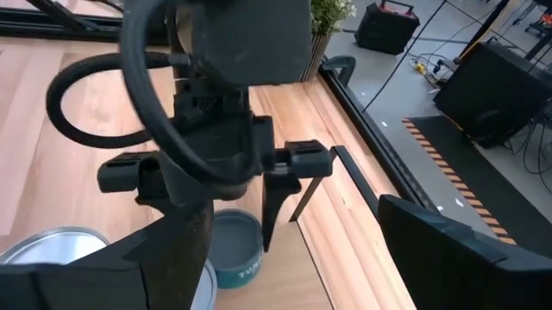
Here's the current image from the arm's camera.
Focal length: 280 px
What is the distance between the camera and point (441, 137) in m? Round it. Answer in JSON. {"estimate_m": 2.1}
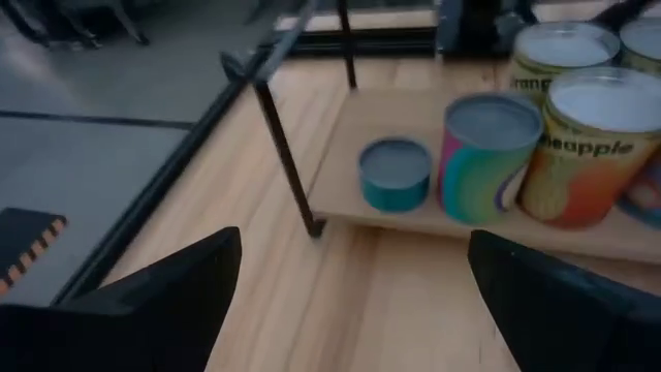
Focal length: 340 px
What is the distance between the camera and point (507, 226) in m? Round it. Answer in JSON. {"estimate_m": 0.3}
